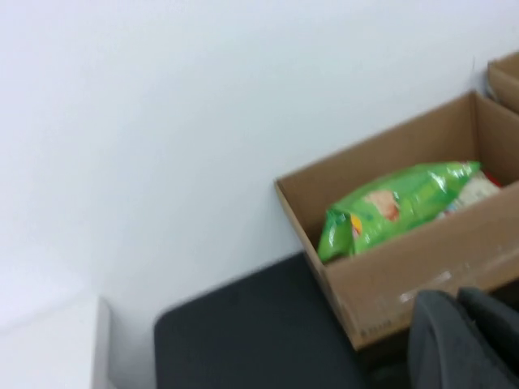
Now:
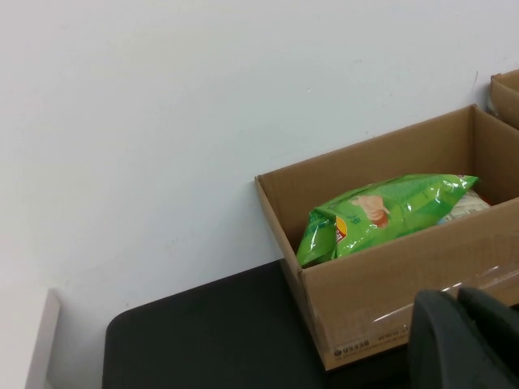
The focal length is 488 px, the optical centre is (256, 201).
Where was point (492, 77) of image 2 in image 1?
[489, 63]
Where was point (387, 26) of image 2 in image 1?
[383, 28]
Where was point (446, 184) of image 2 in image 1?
[450, 173]
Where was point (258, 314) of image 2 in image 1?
[289, 303]
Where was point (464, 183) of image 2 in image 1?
[467, 170]
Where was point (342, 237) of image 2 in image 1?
[358, 234]
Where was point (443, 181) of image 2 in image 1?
[448, 170]
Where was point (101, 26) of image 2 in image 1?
[122, 63]
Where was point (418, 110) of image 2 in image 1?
[421, 101]
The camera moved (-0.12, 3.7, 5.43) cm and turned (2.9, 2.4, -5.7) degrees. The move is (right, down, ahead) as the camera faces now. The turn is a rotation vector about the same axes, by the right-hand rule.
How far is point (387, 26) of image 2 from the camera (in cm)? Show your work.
Match in image 1: (383, 28)
Lens distortion: small
With the camera's turn undone = (383, 28) rotated by (-2.9, -2.4, 5.7) degrees = (374, 69)
Parallax in y = 69 - 26 = 43 px
Pixels from centre = 69 - 201 = -132 px
Depth = (focal length * move down - pixels from centre * move ahead) / parallax = (488 * 3.7 - (-132) * 5.43) / 43 = (1805.6 - (-716.76)) / 43 = 2522.36 / 43 = 58.7 cm
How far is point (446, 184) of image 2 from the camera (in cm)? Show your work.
Match in image 1: (450, 173)
Lens distortion: small
With the camera's turn undone = (450, 173) rotated by (-2.9, -2.4, 5.7) degrees = (427, 216)
Parallax in y = 216 - 184 = 32 px
Pixels from centre = 216 - 201 = 15 px
Depth = (focal length * move down - pixels from centre * move ahead) / parallax = (488 * 3.7 - 15 * 5.43) / 32 = (1805.6 - 81.45) / 32 = 1724.15 / 32 = 53.9 cm
